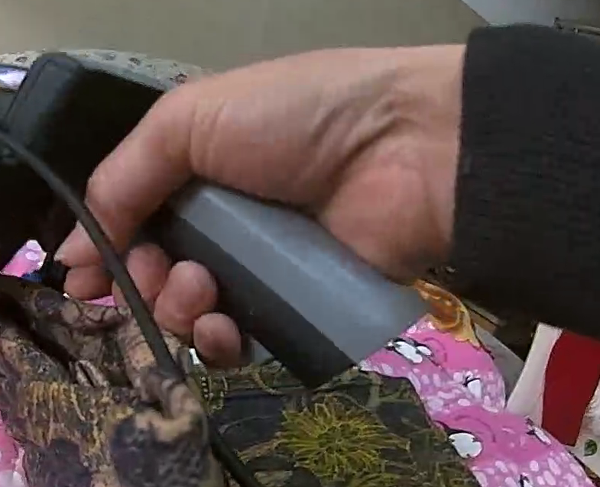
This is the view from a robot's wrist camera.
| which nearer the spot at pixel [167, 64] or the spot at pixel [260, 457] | the spot at pixel [260, 457] |
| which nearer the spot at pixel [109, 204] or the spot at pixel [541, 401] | the spot at pixel [109, 204] |
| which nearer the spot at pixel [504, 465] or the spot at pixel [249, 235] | the spot at pixel [249, 235] |
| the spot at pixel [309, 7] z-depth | 1.395 m |
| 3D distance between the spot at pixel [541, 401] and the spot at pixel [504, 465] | 0.347 m |
